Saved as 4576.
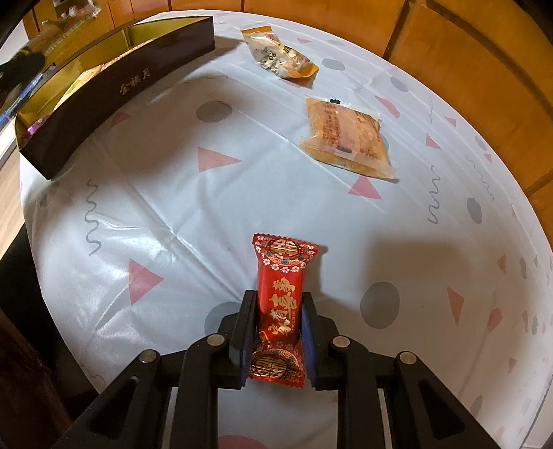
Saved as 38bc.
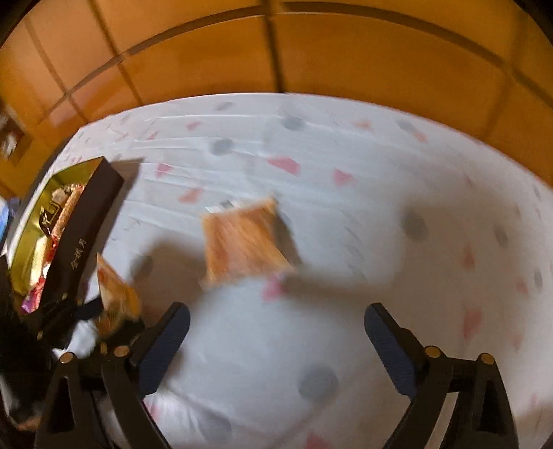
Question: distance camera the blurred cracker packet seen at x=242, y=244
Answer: 7.0 inches.

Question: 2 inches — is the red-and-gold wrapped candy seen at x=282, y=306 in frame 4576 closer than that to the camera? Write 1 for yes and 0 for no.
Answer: 0

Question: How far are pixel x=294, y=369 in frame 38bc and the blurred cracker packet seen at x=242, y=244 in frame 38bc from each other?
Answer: 4.3 inches.

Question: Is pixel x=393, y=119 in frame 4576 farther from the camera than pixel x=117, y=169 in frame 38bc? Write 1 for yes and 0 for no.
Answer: 0

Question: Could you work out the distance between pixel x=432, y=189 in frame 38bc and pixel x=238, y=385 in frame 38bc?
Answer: 11.0 inches.

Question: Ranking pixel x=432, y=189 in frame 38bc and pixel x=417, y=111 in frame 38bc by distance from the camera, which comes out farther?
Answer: Pixel x=417, y=111 in frame 38bc.

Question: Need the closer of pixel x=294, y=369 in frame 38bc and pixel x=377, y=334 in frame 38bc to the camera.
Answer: Pixel x=377, y=334 in frame 38bc.

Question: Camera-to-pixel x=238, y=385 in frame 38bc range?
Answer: 5.5 inches.

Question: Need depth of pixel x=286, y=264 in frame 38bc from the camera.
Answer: 6.9 inches.

